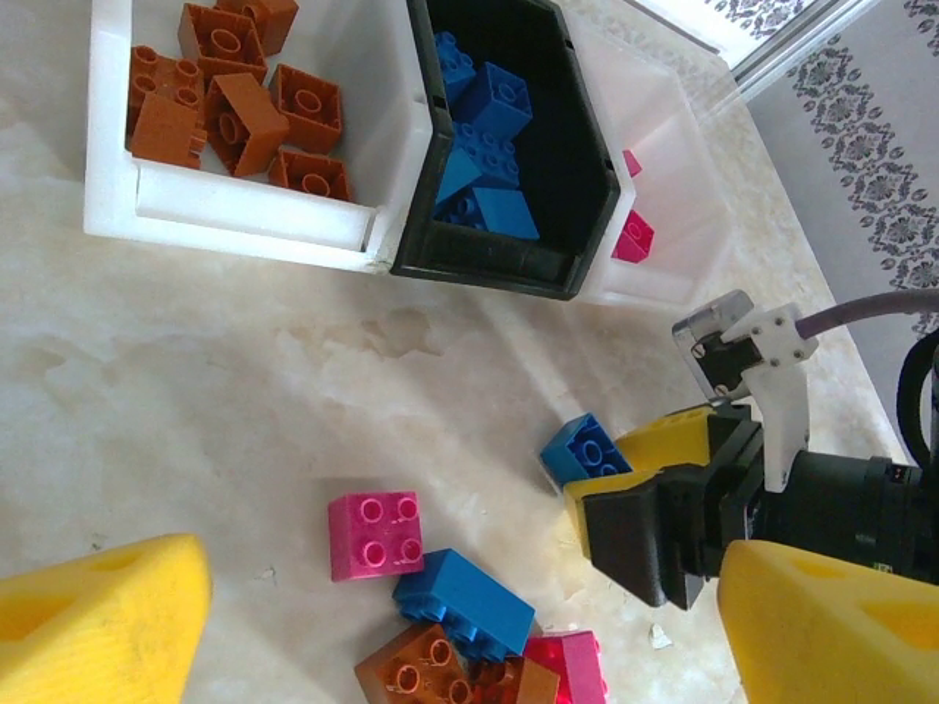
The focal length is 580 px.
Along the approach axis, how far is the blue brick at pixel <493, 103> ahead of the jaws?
around 29.9cm
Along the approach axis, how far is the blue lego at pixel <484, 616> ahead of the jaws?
around 8.7cm
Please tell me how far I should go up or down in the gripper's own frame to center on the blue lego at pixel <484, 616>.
11.6cm down
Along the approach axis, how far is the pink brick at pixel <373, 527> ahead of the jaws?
around 10.2cm
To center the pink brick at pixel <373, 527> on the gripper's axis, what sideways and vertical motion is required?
3.5cm to the left, then 8.5cm down
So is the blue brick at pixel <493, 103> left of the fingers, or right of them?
right
